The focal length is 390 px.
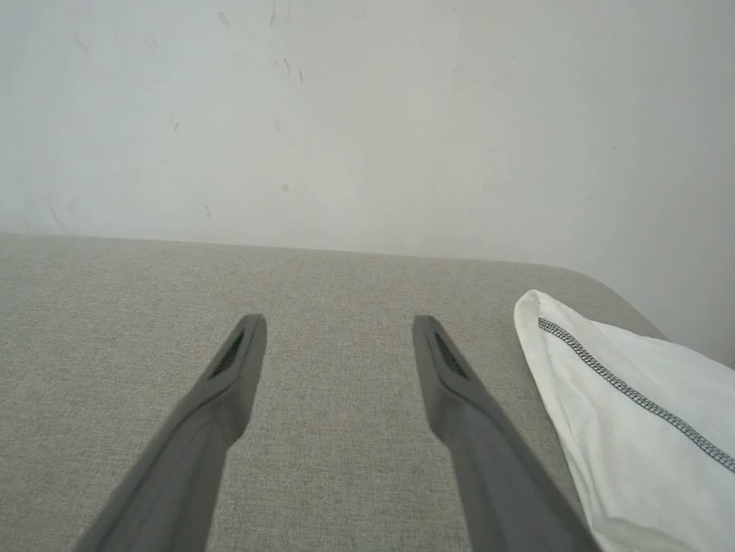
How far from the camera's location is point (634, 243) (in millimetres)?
635

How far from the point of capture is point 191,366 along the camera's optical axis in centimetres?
26.3

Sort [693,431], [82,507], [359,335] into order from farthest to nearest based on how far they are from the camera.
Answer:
1. [359,335]
2. [693,431]
3. [82,507]

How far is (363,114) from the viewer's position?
528 millimetres

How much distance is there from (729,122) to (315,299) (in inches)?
24.52

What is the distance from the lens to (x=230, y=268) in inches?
15.47

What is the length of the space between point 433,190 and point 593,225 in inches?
10.25

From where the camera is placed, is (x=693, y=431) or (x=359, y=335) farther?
(x=359, y=335)

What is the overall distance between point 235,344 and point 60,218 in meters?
0.70

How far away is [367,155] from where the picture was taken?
556 millimetres

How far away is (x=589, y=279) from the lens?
1.662 feet

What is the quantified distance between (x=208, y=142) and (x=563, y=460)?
0.55 meters

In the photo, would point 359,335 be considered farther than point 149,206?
No

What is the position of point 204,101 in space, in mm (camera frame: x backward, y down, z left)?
(-513, -241, 225)

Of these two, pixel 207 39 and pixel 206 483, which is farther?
pixel 207 39

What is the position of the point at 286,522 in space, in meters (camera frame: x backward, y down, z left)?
(-0.188, 0.123, 0.041)

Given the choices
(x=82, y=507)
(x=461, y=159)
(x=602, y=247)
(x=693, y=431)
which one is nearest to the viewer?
(x=82, y=507)

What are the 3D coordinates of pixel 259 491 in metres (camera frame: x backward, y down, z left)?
(-0.199, 0.113, 0.057)

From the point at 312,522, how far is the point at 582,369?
0.645 ft

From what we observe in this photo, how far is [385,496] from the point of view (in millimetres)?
206

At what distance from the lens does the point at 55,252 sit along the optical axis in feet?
1.31

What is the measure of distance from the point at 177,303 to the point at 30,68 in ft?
1.49

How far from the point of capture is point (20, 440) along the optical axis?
203 millimetres
